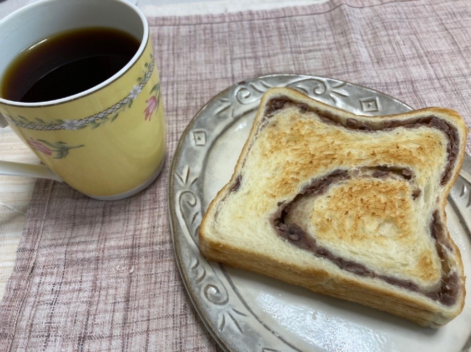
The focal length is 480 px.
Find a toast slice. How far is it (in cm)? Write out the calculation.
Position in the image: (345, 205)
Opposite edges: (234, 173), (456, 246)
Apparent size = sqrt((456 - 234)^2 + (246 - 173)^2) = 234 px
Actual size: about 11.5 cm
Depth = focal length * actual size / apparent size = 480 * 11.5 / 234 = 23.6 cm
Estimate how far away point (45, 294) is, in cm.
23.3
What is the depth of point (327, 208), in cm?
23.5
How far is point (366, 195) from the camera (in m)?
0.236
